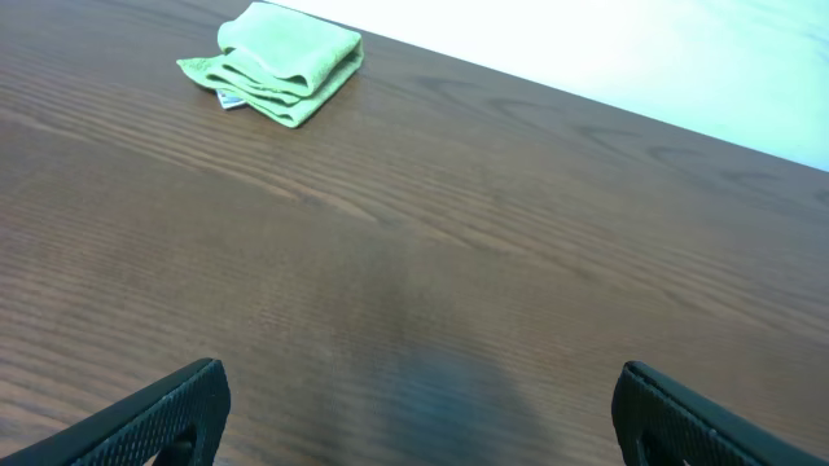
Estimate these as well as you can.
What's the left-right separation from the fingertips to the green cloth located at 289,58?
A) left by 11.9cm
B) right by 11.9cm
A)
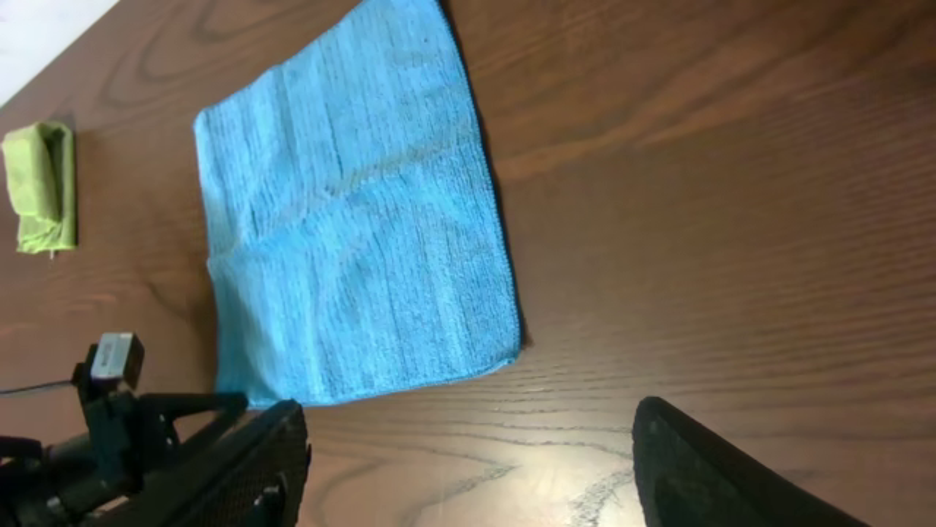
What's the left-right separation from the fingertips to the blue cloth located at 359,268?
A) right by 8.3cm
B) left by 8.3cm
B)
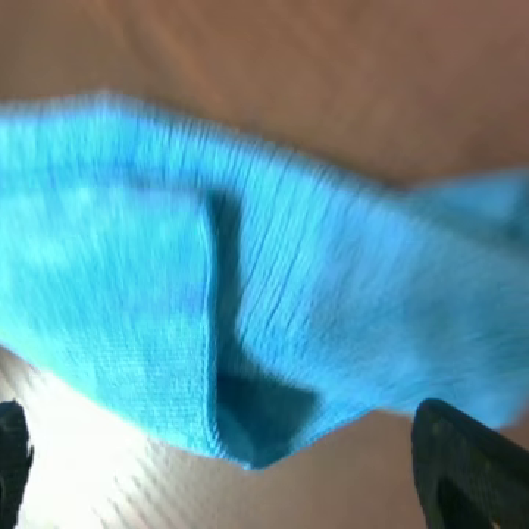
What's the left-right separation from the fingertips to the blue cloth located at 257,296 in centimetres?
right by 1.7cm
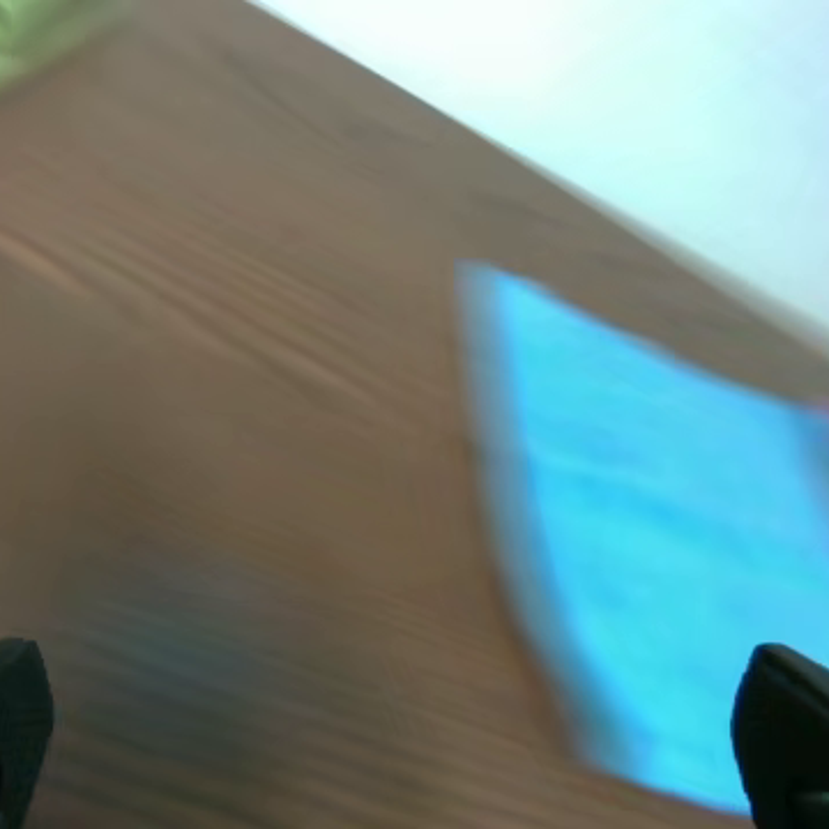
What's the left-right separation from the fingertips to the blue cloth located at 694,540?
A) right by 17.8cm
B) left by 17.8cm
A)
